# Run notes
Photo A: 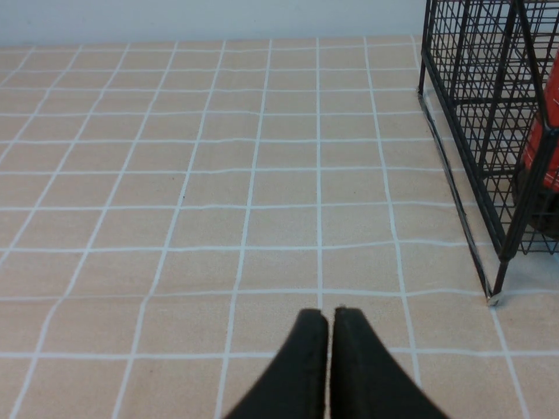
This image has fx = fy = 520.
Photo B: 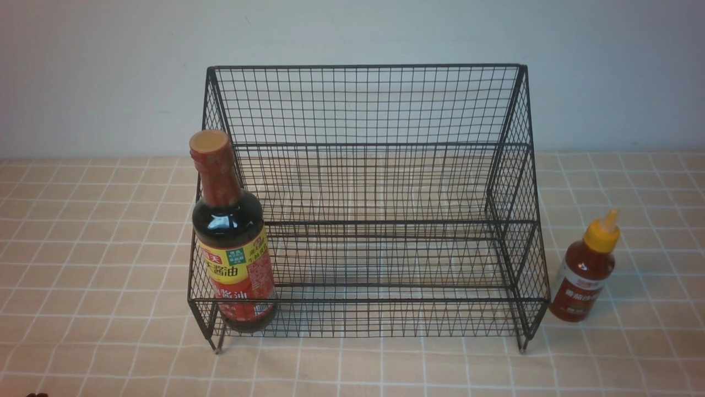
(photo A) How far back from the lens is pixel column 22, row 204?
About 359 mm from the camera.
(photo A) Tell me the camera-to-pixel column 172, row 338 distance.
Looks like 267 mm.
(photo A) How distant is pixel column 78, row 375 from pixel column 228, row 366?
70 mm
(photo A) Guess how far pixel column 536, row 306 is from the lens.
Estimated at 269 mm.
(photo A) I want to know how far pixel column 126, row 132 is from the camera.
Estimated at 421 mm.
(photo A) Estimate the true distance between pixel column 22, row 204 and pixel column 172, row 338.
The distance is about 161 mm.
